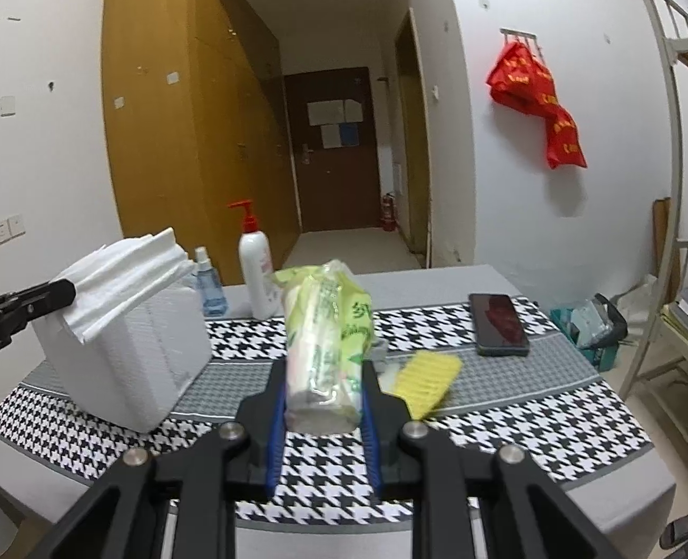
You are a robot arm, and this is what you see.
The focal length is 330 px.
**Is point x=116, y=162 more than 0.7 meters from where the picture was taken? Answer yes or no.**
Yes.

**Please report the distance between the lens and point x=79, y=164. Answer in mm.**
1132 millimeters.

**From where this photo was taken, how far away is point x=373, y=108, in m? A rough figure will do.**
3.53 meters.

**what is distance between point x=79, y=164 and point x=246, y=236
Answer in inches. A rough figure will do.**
56 inches.

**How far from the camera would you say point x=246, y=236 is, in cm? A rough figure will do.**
50 centimeters.

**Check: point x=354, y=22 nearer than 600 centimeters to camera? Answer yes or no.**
Yes.

